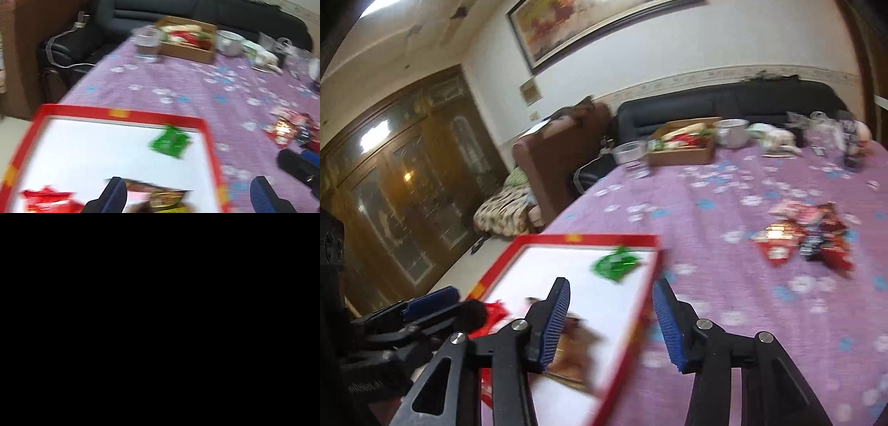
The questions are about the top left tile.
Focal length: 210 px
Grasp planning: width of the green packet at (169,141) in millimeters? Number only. 43
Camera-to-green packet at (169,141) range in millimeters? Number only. 295
